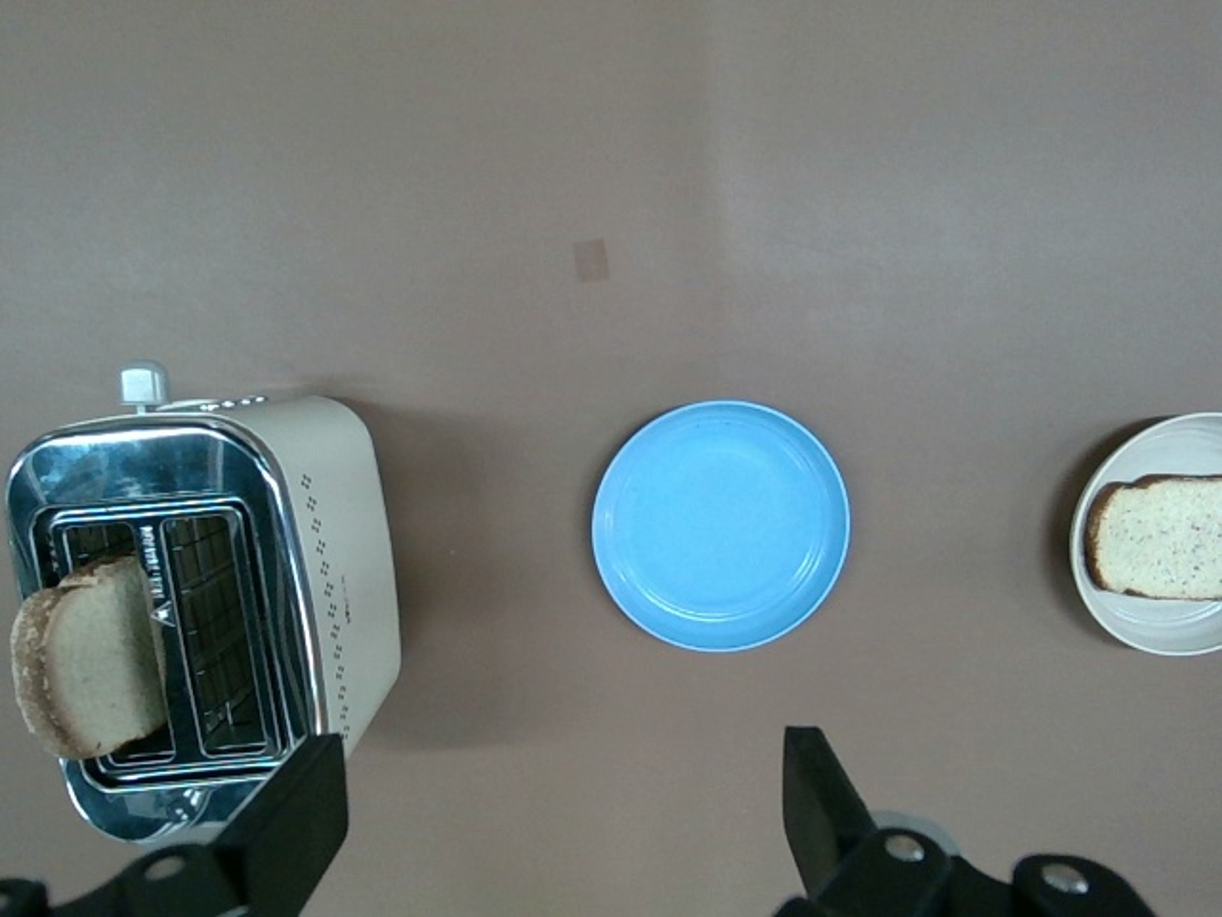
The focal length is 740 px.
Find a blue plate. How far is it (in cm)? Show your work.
Pixel: (720, 524)
Edge pixels: (590, 526), (850, 526)
Size in the image = 850 − 590 = 260 px
Actual size ≈ 20.1 cm
Distance = focal length × actual size / size in the image = 740 × 20.1 / 260 = 57.2 cm
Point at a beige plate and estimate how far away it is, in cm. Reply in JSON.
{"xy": [1150, 625], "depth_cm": 60.1}
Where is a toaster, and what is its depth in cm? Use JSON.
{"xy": [191, 593], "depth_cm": 41.5}
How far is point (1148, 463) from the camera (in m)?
0.584
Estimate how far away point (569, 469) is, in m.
0.580
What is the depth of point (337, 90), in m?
0.530
